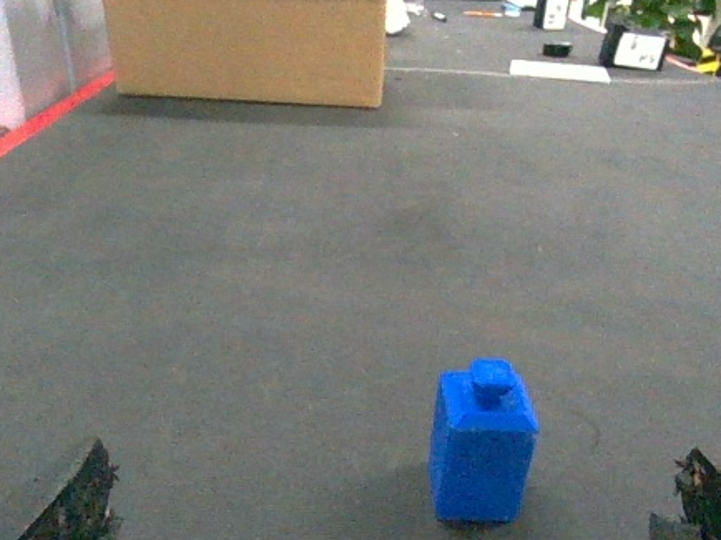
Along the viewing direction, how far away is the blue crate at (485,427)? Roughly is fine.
34 cm.

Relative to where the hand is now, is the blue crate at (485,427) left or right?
Right.

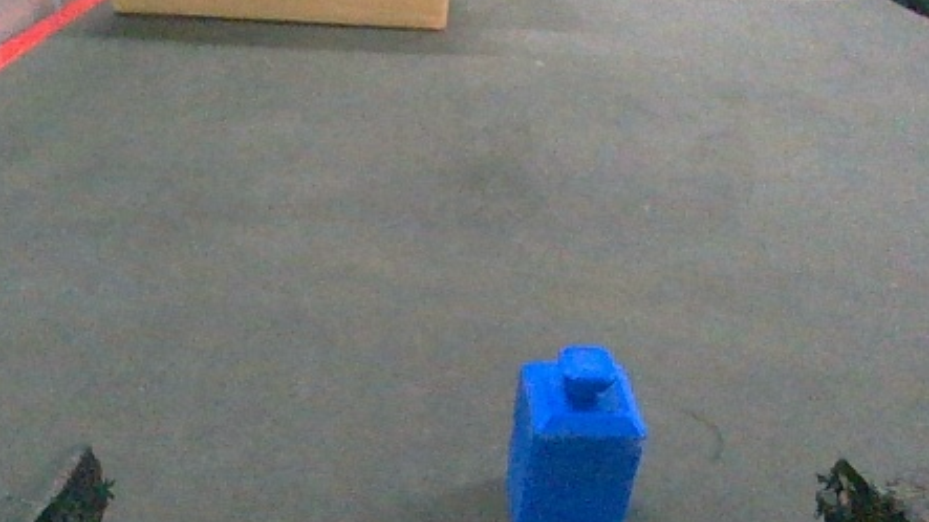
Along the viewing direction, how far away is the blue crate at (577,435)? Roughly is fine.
33 cm.

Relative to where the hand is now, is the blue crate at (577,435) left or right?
Right.

